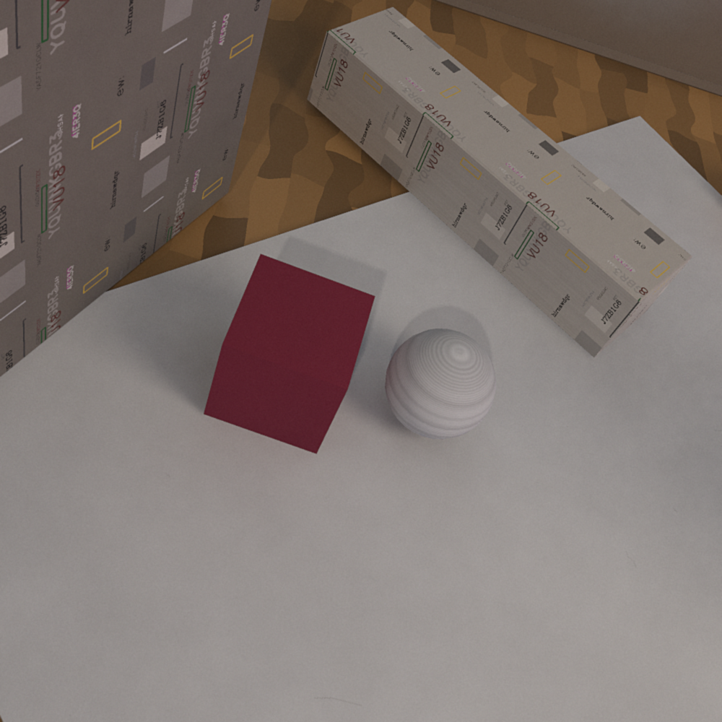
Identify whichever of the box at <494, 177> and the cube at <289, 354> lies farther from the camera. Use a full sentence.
Of the two, the box at <494, 177> and the cube at <289, 354>, the farther is the box.
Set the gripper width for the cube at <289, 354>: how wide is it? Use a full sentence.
The real-world width of the cube at <289, 354> is close to 4.5 centimeters.
